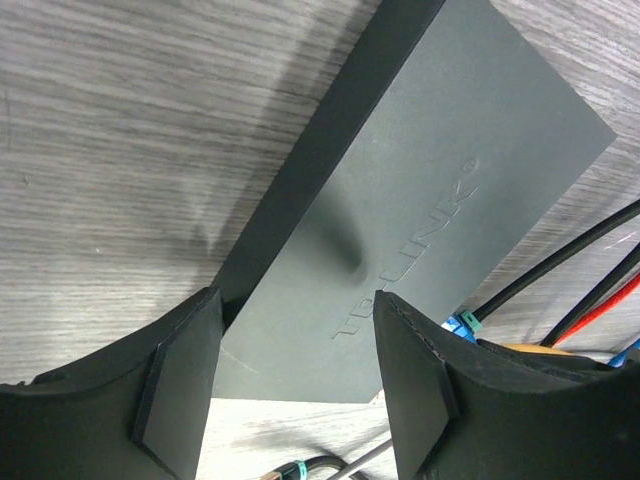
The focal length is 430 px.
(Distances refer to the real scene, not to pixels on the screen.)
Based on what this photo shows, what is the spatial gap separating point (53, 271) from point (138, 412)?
0.280ft

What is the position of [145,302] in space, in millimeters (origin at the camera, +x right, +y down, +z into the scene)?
(-65, 23, 158)

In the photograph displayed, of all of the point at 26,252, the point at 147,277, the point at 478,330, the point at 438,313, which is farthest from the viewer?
the point at 478,330

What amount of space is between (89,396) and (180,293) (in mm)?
108

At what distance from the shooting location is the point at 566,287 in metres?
0.278

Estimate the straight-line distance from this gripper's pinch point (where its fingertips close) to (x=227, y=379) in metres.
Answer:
0.045

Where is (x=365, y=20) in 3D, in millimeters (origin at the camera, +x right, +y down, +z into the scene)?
(13, -63, 124)

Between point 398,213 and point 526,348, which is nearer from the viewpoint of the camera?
point 398,213

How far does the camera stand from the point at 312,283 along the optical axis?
0.148m

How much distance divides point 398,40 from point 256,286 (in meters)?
0.084

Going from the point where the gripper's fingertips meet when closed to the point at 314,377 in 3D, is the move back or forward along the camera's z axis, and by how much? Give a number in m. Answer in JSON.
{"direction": "forward", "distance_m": 0.036}

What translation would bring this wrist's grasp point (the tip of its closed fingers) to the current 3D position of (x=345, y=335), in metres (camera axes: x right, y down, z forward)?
(0.019, 0.020, 0.025)

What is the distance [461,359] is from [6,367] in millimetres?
159

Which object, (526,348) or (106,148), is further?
(526,348)

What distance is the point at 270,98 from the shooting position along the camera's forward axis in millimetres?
128

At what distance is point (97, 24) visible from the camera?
100 mm

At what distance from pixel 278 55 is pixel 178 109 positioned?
0.105 feet

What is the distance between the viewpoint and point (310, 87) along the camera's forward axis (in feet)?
0.427

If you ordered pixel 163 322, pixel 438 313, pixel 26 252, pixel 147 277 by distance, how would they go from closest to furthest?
1. pixel 163 322
2. pixel 26 252
3. pixel 147 277
4. pixel 438 313

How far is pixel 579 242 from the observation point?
228mm

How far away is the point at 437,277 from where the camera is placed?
0.563 feet

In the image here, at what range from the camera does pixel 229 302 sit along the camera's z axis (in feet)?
0.493

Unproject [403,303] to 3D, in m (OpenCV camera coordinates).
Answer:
(0.024, 0.018, 0.125)

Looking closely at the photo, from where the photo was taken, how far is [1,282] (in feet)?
0.430

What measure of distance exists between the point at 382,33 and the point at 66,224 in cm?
10.8

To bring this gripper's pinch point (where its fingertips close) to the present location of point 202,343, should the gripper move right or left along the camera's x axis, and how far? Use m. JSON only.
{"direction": "left", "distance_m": 0.024}

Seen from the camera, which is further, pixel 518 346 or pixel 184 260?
pixel 518 346
